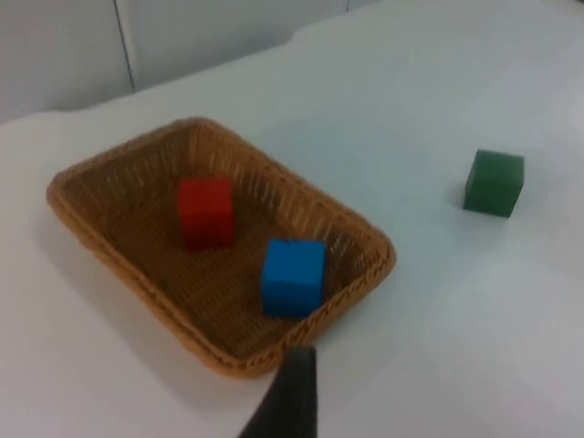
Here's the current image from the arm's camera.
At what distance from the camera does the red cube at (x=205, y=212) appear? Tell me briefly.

Around 0.507 m.

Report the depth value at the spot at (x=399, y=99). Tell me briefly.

0.769 m or so.

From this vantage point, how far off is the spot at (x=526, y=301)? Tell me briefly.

0.522 m.

